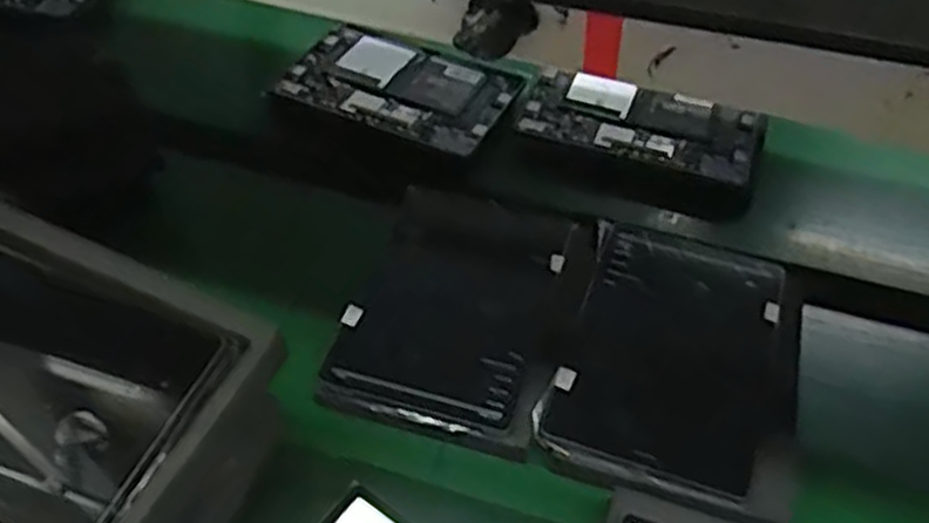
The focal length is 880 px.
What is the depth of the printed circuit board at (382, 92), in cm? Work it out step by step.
Endpoints: (293, 63), (497, 123)
Physical size: about 24.9 cm
Size in pixels = sqrt((497 - 293)^2 + (123 - 63)^2) = 213 px
Depth = focal length * physical size / size in pixels = 880 * 24.9 / 213 = 102.9 cm
